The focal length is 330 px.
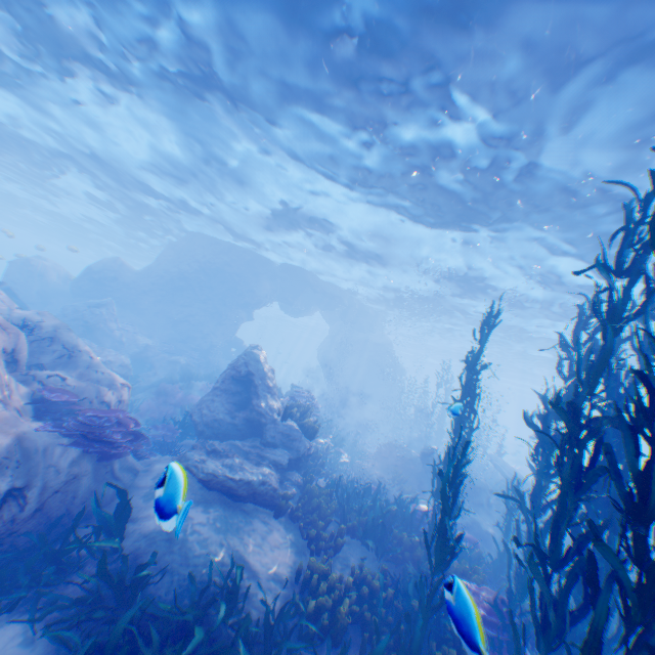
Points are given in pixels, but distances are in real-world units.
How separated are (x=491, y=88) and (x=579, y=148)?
3.35 meters

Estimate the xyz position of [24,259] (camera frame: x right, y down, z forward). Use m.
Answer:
(-21.61, -4.85, 23.33)

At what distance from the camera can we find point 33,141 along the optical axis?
19.7m

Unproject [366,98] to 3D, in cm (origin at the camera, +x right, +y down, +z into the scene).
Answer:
(120, -695, 995)

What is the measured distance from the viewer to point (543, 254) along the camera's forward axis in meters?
15.5

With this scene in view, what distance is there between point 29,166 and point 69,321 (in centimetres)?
1429

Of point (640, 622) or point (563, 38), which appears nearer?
point (640, 622)

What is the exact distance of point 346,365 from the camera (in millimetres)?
34094

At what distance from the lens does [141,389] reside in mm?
19469

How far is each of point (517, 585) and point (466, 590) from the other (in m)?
5.62

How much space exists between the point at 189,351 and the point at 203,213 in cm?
1024

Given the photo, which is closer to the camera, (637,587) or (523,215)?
(637,587)

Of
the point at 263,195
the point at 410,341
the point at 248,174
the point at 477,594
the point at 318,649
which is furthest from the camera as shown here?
the point at 410,341

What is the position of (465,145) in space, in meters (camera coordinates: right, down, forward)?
(4.46, -5.88, 10.60)

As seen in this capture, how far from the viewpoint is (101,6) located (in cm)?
952

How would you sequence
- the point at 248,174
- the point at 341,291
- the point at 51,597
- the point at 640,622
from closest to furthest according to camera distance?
the point at 640,622
the point at 51,597
the point at 248,174
the point at 341,291

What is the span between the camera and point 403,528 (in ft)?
30.3

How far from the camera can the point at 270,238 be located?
949 inches

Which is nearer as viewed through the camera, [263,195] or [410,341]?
[263,195]

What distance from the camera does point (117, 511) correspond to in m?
6.21

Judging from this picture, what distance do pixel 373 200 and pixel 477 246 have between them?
589 centimetres

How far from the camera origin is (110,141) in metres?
17.0

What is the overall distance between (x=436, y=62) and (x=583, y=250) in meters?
10.8
